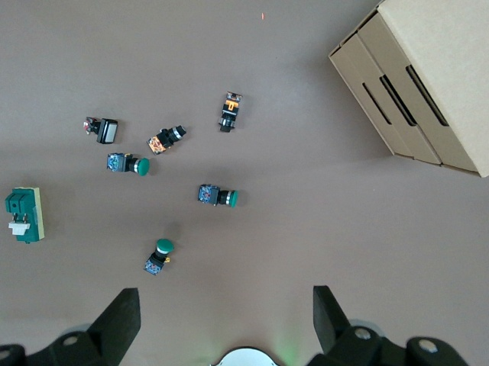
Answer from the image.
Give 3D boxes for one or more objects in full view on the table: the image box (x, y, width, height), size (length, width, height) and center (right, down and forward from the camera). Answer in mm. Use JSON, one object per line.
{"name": "green push button switch", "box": [137, 158, 13, 18], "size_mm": [31, 16, 32], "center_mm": [-205, -35, 613]}
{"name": "green push button switch", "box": [157, 239, 17, 15], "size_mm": [34, 23, 31], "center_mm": [-172, 135, 648]}

